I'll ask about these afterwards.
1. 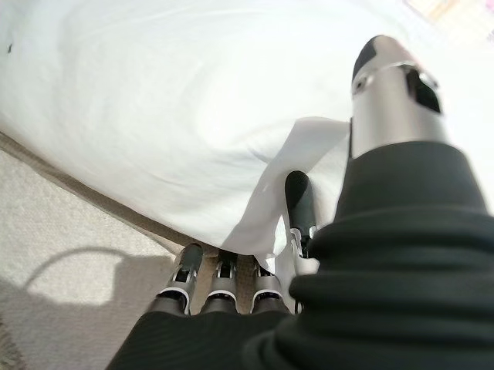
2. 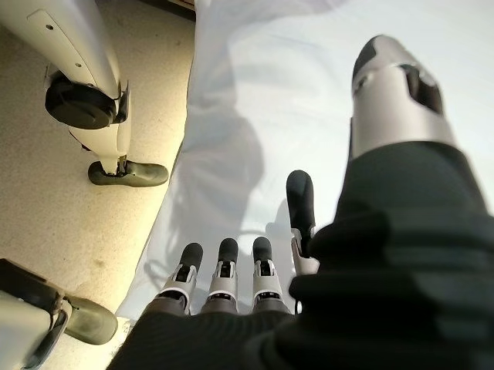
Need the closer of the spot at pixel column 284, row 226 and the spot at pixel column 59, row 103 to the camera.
The spot at pixel column 284, row 226, by the look of it.
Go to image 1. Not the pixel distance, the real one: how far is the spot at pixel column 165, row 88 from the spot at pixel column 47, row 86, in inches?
It's about 2.8 inches.
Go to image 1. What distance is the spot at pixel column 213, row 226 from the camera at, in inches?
Depth: 5.8 inches.
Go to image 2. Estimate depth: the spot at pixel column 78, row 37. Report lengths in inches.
It's 10.3 inches away.
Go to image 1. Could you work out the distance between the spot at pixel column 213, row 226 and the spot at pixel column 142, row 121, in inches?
Somewhere around 3.0 inches.
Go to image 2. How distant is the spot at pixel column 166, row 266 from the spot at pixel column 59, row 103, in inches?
10.4 inches or so.
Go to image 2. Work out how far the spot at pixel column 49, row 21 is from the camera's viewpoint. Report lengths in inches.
The camera is 9.3 inches from the spot at pixel column 49, row 21.
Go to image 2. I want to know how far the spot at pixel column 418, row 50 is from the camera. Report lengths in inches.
That's 12.1 inches.
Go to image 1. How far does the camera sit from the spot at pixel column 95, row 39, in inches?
About 5.7 inches.
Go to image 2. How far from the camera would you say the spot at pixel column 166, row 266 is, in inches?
About 11.8 inches.
